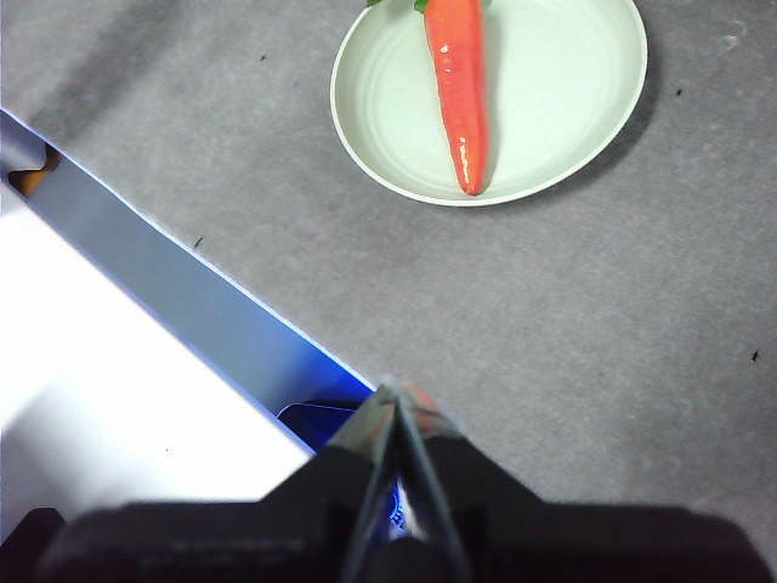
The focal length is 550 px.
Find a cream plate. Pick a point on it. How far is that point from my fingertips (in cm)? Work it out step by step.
Where the fingertips would meet: at (397, 395), depth: about 13.4 cm
Cream plate: at (565, 60), depth: about 35.7 cm
Ahead = object depth - fingertip depth = 35.7 - 13.4 = 22.3 cm
Right of the fingertips: about 10.9 cm
Down from the fingertips: about -17.5 cm
Total distance = sqrt(ahead^2 + right^2 + down^2) = sqrt(22.3^2 + 10.9^2 + (-17.5)^2) = 30.4 cm
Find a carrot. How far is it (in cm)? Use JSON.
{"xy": [452, 21], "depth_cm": 34.5}
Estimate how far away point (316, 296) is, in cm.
35.1
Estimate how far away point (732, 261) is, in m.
0.295
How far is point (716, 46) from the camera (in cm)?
33.9
